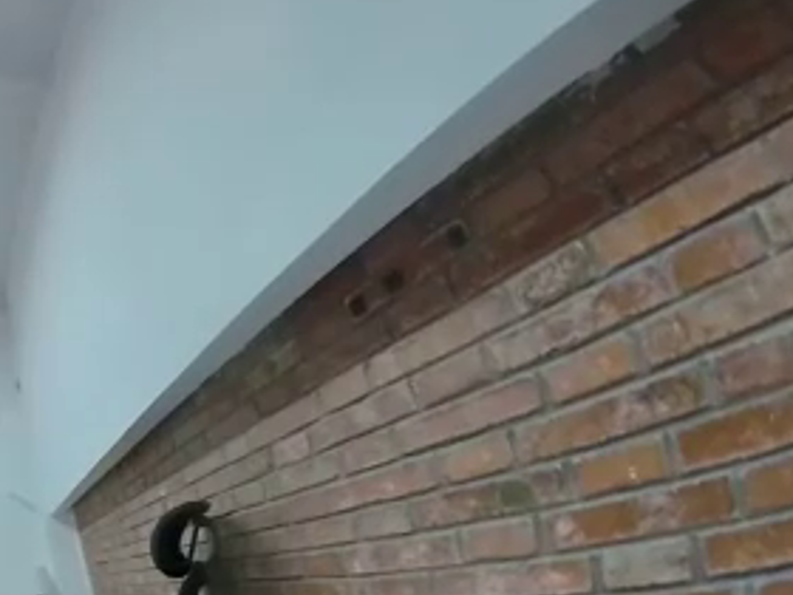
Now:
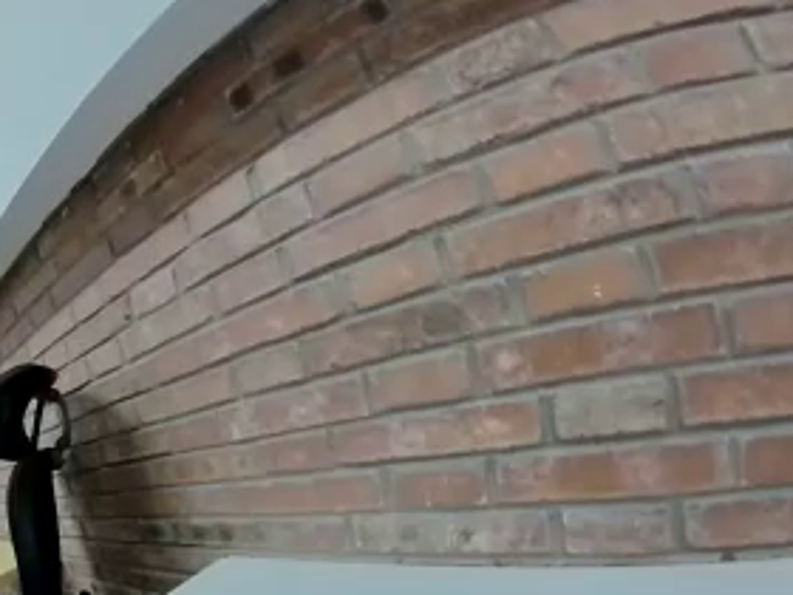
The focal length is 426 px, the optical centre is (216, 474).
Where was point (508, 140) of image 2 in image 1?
[562, 351]
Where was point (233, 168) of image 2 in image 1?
[353, 362]
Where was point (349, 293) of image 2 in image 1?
[444, 469]
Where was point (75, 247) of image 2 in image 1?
[227, 404]
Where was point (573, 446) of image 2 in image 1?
[617, 594]
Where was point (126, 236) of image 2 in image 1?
[269, 402]
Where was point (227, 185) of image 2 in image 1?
[349, 375]
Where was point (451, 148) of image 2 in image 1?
[518, 359]
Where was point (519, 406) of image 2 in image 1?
[574, 562]
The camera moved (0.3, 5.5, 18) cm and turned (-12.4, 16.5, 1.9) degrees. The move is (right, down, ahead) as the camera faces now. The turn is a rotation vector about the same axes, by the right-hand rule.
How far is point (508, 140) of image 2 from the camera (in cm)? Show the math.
Same point in image 1: (562, 351)
Lens distortion: too large to triangulate
Depth by eye ~ 28.4 cm
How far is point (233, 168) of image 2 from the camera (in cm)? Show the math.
Same point in image 1: (353, 362)
Lens distortion: too large to triangulate
Depth by eye ~ 47.6 cm
